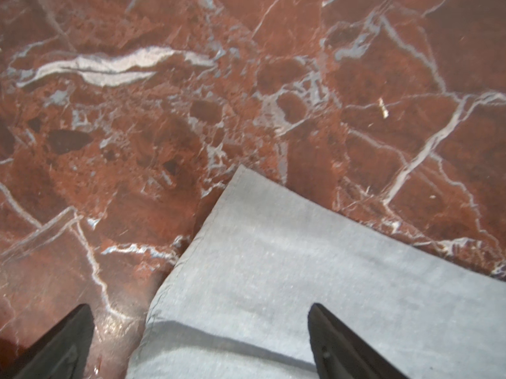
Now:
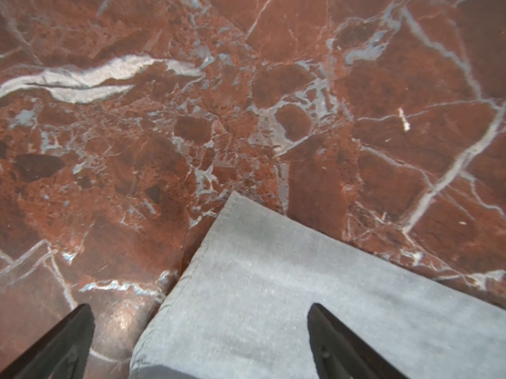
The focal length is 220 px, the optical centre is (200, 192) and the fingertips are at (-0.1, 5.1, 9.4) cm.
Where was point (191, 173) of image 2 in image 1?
[204, 149]
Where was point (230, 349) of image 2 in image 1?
[235, 304]
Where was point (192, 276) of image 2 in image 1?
[204, 237]
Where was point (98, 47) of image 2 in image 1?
[125, 38]
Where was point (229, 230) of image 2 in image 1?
[236, 199]
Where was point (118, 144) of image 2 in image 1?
[141, 122]
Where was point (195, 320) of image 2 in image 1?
[205, 277]
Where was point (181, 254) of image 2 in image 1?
[193, 221]
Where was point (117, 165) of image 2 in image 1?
[139, 141]
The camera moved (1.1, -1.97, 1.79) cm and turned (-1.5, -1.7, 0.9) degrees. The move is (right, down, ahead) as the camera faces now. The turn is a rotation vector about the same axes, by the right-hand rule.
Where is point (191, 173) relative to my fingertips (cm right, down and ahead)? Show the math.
Match in image 1: (204, 149)
Lens distortion: small
With the camera's turn undone = (204, 149) rotated by (1.5, 1.7, -0.9) degrees = (210, 143)
Parallax in y = 143 - 173 = -30 px
Pixels from centre = 143 - 192 = -49 px
Depth = (focal length * move down - pixels from centre * move ahead) / parallax = (220 * (-1.97) - (-49) * 1.79) / (-30) = (-433.4 - (-87.71)) / (-30) = -345.69 / (-30) = 11.5 cm
Right of the camera = (x - centre x) * depth / focal length = (191 - 200) * 11.5 / 220 = -0.5 cm
Down from the camera = (y - centre y) * depth / focal length = (173 - 192) * 11.5 / 220 = -1.0 cm
From the fingertips = (right, down, depth) - fingertips = (-0.5, -1.0, 11.5) - (-0.1, 5.1, 9.4) = (-0.4, -6.1, 2.1) cm
Between the fingers? no
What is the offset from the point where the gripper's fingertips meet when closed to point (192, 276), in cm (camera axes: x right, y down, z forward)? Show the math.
Match in image 1: (204, 237)
Lens distortion: small
With the camera's turn undone = (204, 237) rotated by (1.5, 1.7, -0.9) degrees = (211, 231)
Parallax in y = 231 - 276 = -45 px
Pixels from centre = 231 - 192 = 39 px
Depth = (focal length * move down - pixels from centre * move ahead) / parallax = (220 * (-1.97) - 39 * 1.79) / (-45) = (-433.4 - 69.81) / (-45) = -503.21 / (-45) = 11.2 cm
Right of the camera ≈ -0.4 cm
Down from the camera ≈ 4.0 cm
From the fingertips = (right, down, depth) - fingertips = (-0.4, 4.0, 11.2) - (-0.1, 5.1, 9.4) = (-0.3, -1.1, 1.8) cm
Between the fingers? no
